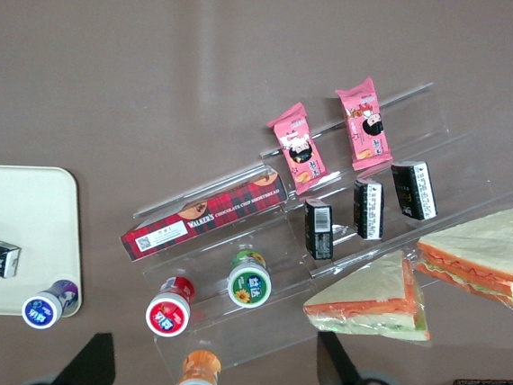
Prompt: Reading the picture downward from its upper edge, which comes last, the sandwich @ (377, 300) or the pink snack pack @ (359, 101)?
[a] the pink snack pack
[b] the sandwich
Response: b

Prompt: To centre the pink snack pack in the photo, should the camera be panned right or left?
[a] left
[b] right
Response: b

Prompt: Suppose a robot drags the pink snack pack a little to the right. Relative to the image, is that away from the centre or toward the centre?
[a] toward the centre
[b] away from the centre
Response: b

Prompt: Where should a text box go to avoid covering the sandwich, left or right?
[a] right
[b] left
Response: b

